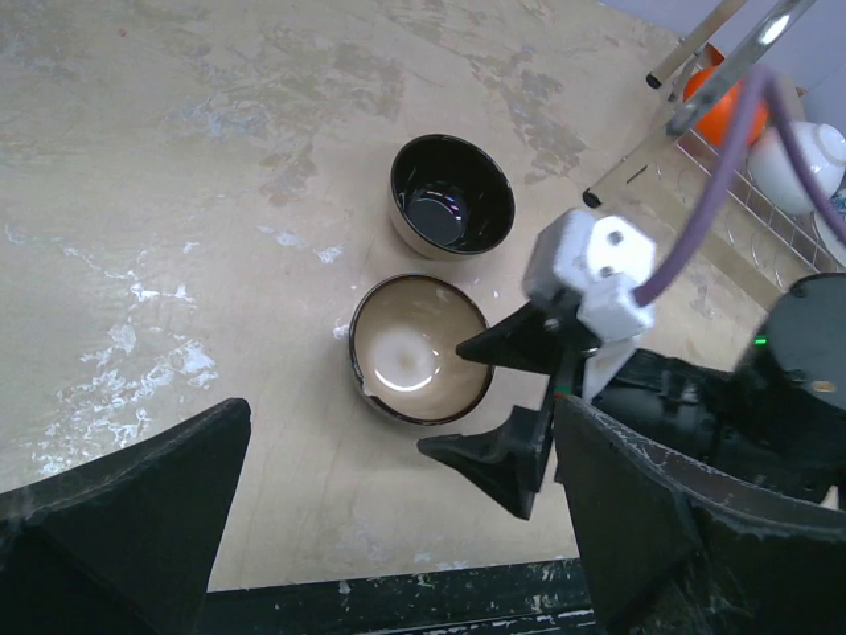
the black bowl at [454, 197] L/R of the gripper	right
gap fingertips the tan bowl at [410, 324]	268 mm
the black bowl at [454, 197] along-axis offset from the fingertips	321 mm
